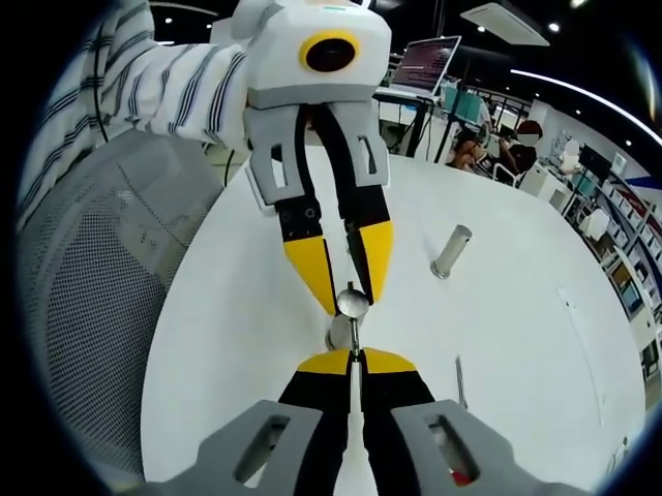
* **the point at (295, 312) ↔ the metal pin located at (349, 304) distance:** 7.9 cm
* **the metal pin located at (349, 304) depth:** 12.3 cm
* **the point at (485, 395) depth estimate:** 13.8 cm
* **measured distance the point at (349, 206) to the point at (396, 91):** 53.2 cm
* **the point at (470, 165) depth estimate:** 175.4 cm
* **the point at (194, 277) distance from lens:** 18.7 cm
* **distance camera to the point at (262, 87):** 7.9 cm
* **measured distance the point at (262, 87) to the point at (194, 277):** 19.1 cm
